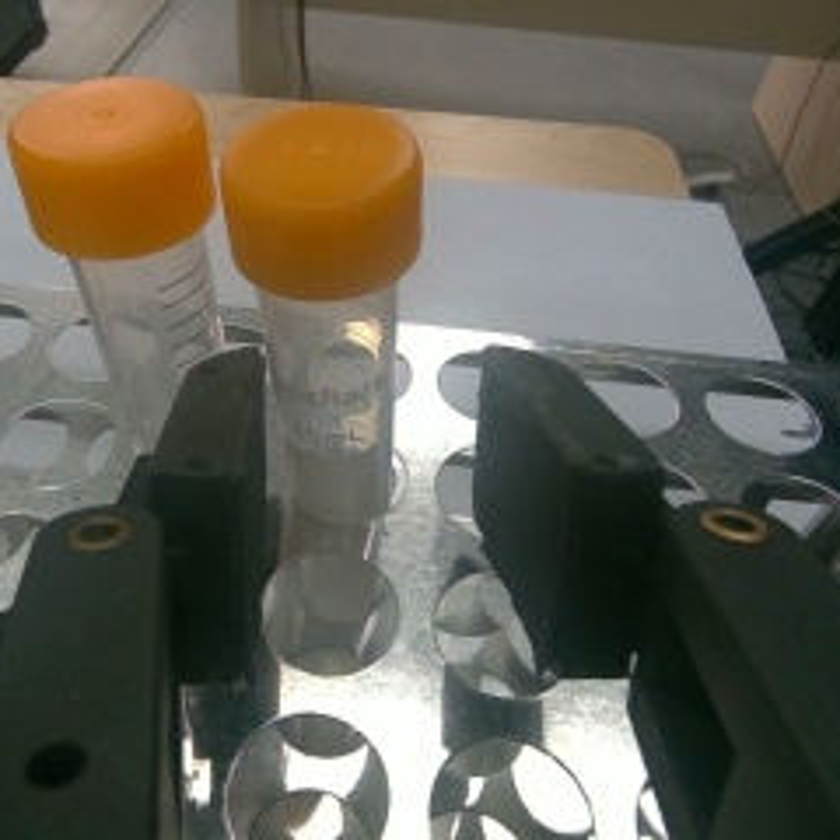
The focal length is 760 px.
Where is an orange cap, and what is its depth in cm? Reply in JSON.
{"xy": [110, 145], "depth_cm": 7.6}
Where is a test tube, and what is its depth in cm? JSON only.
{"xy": [320, 166], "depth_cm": 7.5}
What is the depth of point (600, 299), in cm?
26.6
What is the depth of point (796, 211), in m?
1.551
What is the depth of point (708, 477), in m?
0.120
